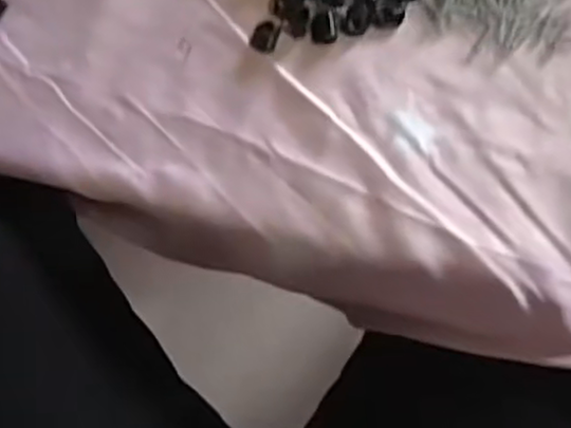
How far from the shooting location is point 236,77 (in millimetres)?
389

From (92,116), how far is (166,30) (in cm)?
6.1

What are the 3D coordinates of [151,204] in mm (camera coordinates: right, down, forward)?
(-71, -5, 392)

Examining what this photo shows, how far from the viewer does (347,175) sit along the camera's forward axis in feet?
1.272

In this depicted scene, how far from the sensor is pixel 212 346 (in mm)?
880

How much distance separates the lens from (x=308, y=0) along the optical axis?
0.385m

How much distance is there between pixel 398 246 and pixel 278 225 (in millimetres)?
60

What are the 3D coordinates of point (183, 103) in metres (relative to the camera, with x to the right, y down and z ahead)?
(-0.054, -0.059, 0.389)

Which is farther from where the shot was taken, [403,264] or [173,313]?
[173,313]

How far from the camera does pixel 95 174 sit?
15.16 inches

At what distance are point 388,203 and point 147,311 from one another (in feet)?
1.729

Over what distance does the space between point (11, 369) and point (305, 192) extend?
190 millimetres

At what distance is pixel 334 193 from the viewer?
388mm

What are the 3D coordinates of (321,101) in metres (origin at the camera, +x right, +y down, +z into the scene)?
(0.017, -0.057, 0.387)

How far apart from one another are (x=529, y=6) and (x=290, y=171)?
141 millimetres

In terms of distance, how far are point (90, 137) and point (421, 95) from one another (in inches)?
6.74

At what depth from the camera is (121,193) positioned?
389mm

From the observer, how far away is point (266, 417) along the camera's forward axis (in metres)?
0.884

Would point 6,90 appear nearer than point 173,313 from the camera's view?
Yes

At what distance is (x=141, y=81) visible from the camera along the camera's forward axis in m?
0.388

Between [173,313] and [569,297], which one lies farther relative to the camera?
[173,313]
